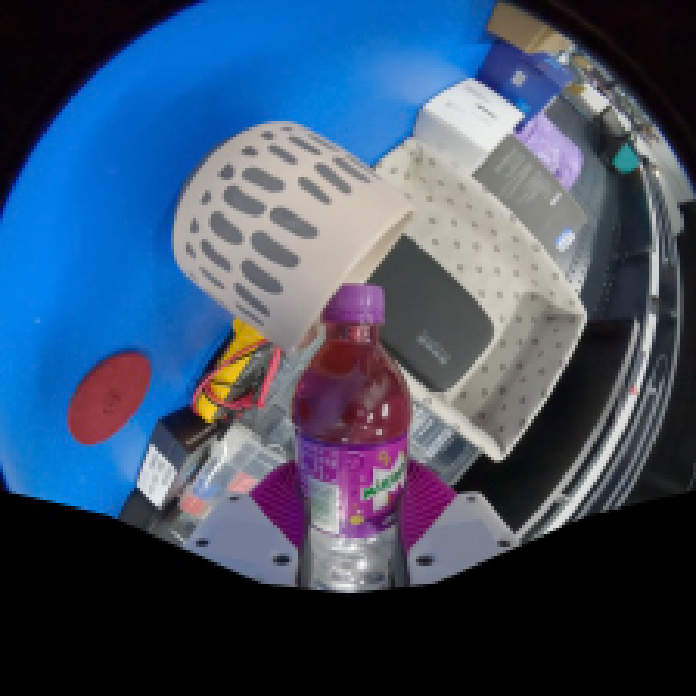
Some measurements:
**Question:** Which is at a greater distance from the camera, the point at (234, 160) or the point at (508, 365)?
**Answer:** point at (508, 365)

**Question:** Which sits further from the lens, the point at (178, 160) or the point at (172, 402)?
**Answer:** point at (172, 402)

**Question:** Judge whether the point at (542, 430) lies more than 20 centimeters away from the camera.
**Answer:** yes

